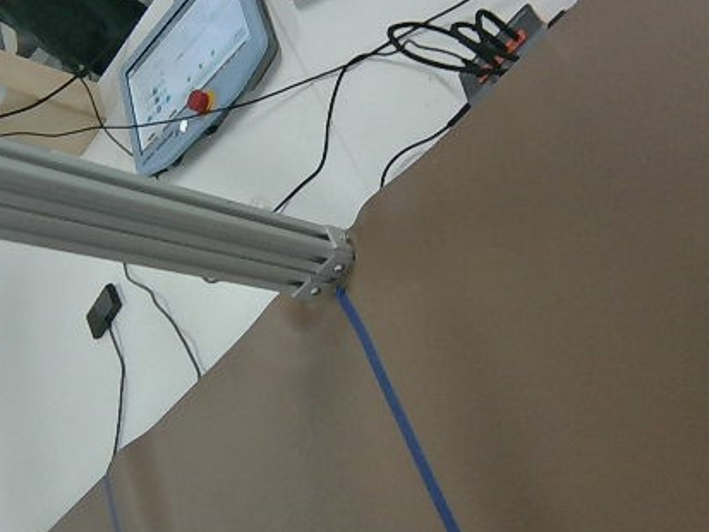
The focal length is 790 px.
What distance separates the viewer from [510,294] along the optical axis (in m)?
0.538

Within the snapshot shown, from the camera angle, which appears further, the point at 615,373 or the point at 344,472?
the point at 344,472

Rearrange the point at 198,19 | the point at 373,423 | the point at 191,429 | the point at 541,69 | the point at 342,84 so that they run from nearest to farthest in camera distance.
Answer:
1. the point at 541,69
2. the point at 373,423
3. the point at 191,429
4. the point at 342,84
5. the point at 198,19

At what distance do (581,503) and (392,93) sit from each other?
18.67 inches

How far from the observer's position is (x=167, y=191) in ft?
1.748

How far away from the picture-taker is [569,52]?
1.735ft

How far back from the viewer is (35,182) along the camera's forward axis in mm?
467

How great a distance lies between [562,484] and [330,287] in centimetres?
24.0

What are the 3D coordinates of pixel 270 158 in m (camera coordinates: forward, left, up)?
(0.941, 0.101, 0.129)

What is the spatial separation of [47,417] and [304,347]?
69.2 centimetres

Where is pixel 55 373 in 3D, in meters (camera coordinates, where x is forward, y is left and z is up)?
(1.197, 0.450, -0.161)

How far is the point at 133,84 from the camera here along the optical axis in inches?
45.60

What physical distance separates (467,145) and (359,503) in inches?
10.96

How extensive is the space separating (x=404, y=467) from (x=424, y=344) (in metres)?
0.089

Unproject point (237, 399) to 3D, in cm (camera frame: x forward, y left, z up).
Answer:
(71.7, 10.5, -11.9)

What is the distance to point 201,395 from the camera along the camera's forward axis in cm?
75.8

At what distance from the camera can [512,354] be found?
533 millimetres

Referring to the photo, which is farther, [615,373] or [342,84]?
[342,84]

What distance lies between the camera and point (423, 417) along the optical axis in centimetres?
57.5

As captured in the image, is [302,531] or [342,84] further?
[342,84]

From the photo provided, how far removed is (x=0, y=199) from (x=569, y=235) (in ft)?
1.155

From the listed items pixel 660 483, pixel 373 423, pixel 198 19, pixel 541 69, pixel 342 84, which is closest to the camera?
pixel 660 483

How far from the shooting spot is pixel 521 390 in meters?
0.526
